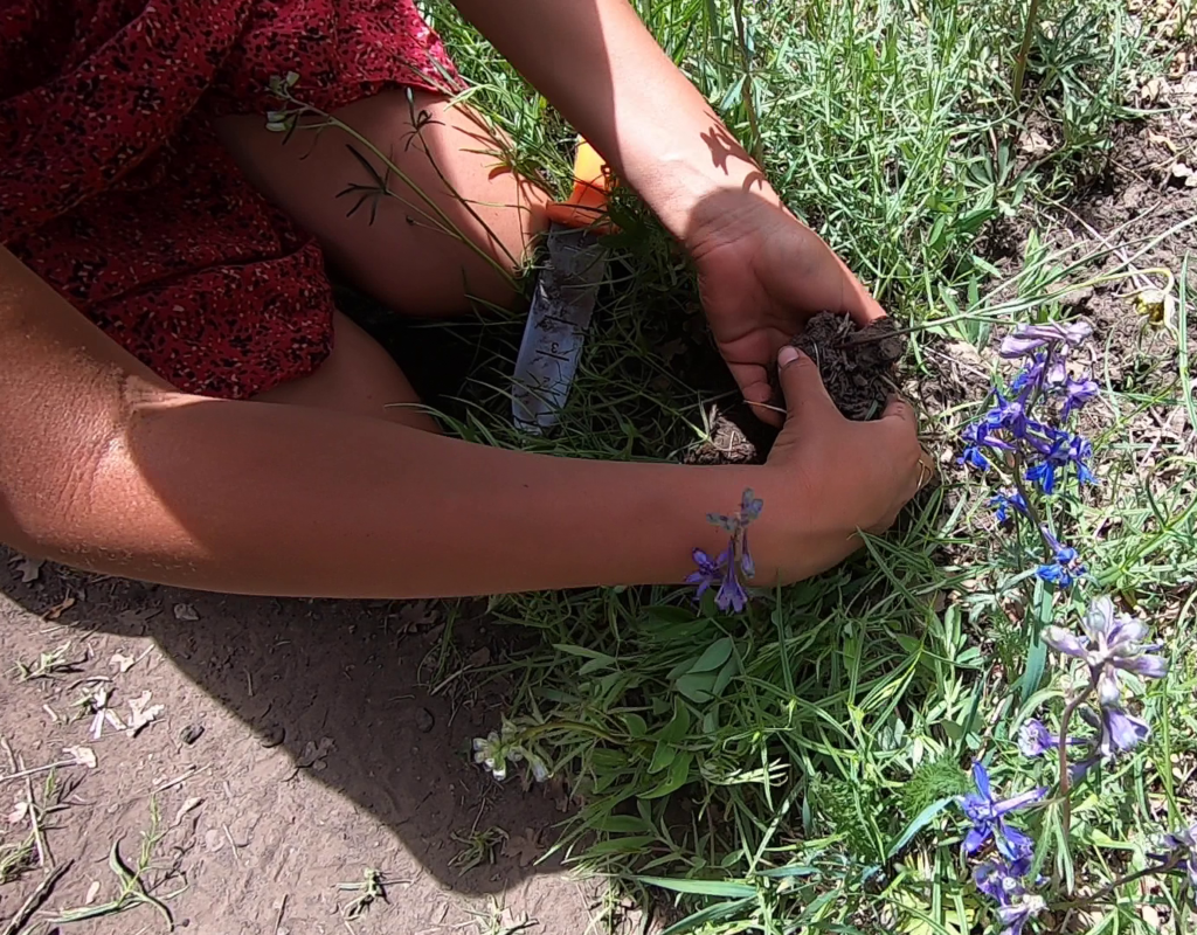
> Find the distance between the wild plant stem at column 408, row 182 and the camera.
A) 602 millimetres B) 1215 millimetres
A
